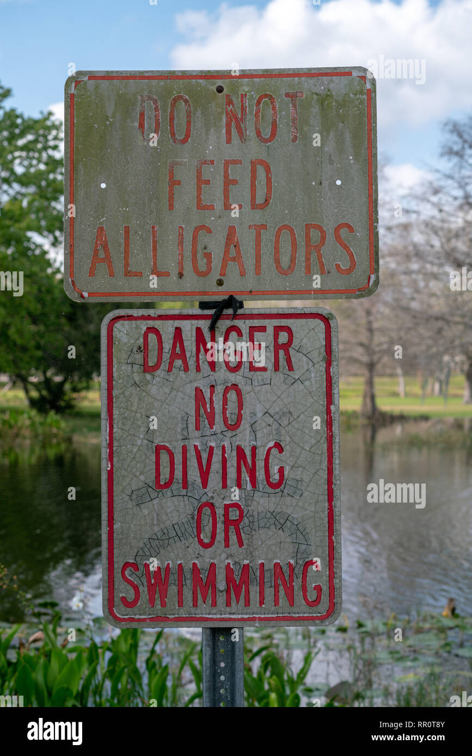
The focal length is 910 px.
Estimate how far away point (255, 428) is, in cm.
171.9
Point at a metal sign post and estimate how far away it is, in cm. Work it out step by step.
Position in the image: (223, 667)
Opposite edges: (222, 627), (224, 705)
Size in pixels = sqrt((224 - 222)^2 + (705 - 627)^2) = 78 px
Actual size ≈ 15.0 cm
Depth = focal length * actual size / size in pixels = 910 * 15.0 / 78 = 175.0 cm
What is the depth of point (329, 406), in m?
1.73
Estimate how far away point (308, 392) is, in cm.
173.1
